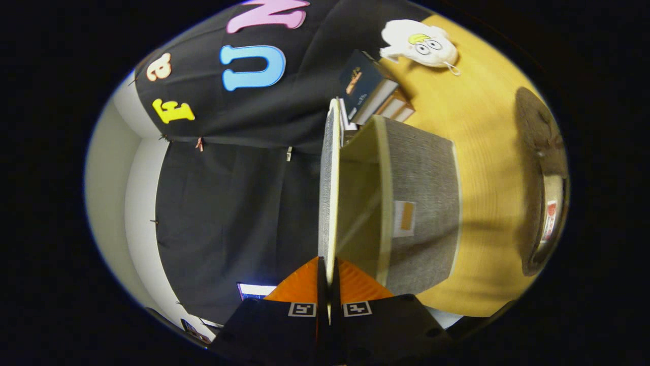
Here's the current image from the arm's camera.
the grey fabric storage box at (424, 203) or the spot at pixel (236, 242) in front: The grey fabric storage box at (424, 203).
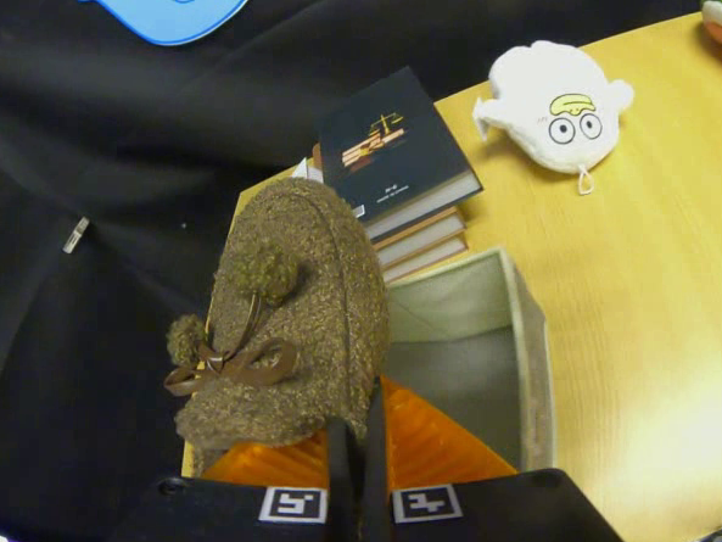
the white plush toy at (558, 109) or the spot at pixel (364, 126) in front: The white plush toy at (558, 109).
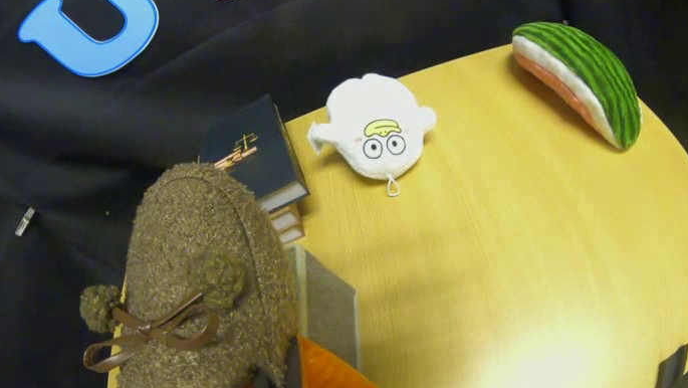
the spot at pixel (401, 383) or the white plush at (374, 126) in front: The spot at pixel (401, 383).
